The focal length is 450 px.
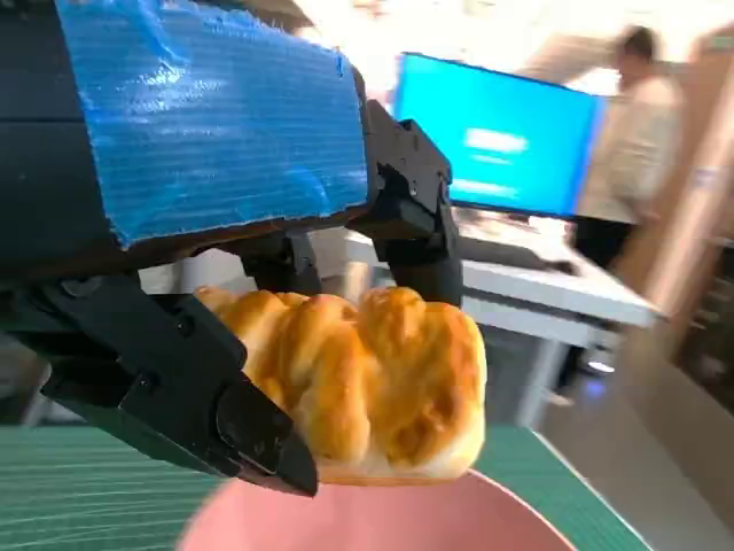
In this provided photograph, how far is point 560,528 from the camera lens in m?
0.371

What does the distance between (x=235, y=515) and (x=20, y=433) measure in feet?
0.814

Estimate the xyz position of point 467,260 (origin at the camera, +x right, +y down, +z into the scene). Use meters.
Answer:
(0.259, -0.047, 1.148)

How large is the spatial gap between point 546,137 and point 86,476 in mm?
1227

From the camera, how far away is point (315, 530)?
0.861ft

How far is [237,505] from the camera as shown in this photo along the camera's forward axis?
0.717ft

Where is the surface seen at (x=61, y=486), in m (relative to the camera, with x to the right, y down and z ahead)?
(-0.213, 0.145, 0.311)

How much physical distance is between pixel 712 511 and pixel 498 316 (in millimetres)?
1350

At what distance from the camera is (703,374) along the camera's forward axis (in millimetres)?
2645

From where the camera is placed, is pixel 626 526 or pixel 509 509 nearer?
pixel 509 509

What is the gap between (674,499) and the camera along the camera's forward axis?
1686mm

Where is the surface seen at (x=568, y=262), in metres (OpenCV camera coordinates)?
(0.584, -0.047, 1.291)

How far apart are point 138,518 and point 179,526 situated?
0.028m

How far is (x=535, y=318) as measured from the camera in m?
1.113

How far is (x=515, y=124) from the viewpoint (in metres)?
1.173

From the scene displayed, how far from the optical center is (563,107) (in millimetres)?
1176

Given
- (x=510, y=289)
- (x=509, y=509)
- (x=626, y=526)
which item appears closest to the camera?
(x=509, y=509)

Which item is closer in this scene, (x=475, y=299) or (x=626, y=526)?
(x=626, y=526)

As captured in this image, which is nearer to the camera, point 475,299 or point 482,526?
point 482,526

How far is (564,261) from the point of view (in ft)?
4.246

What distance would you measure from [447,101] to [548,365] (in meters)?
0.778

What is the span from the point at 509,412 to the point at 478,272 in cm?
53.6

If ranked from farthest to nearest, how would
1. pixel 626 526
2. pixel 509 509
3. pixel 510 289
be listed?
1. pixel 510 289
2. pixel 626 526
3. pixel 509 509
